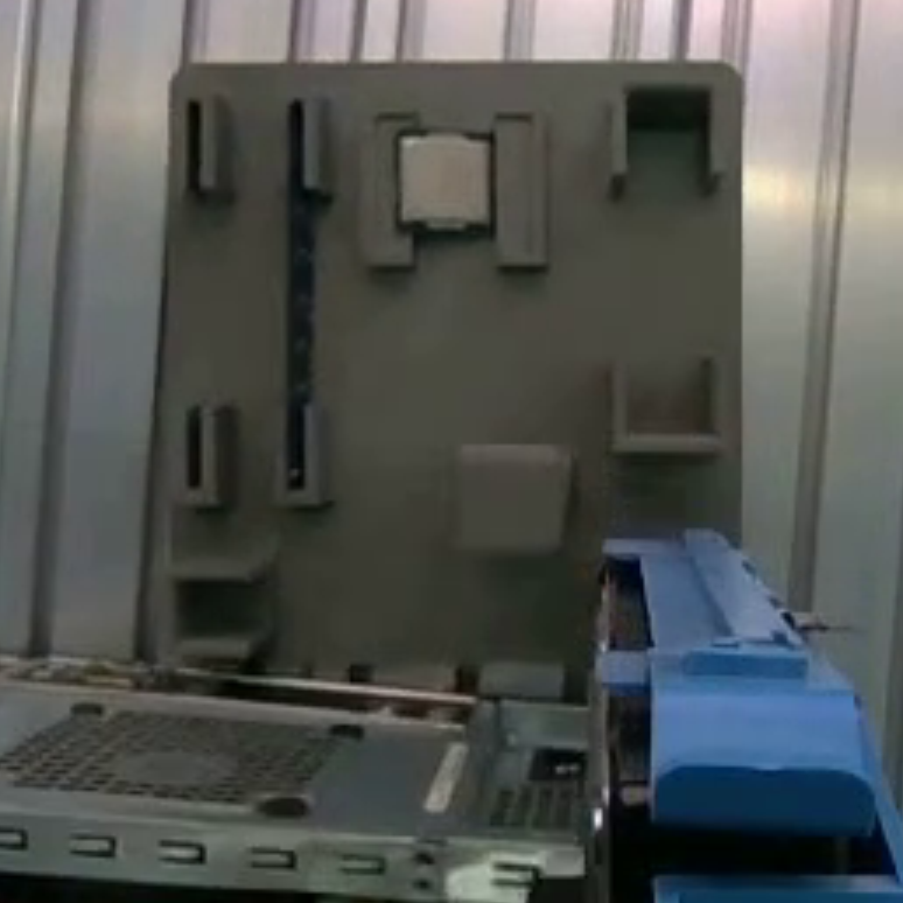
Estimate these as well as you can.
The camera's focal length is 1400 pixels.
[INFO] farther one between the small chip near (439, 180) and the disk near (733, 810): the small chip
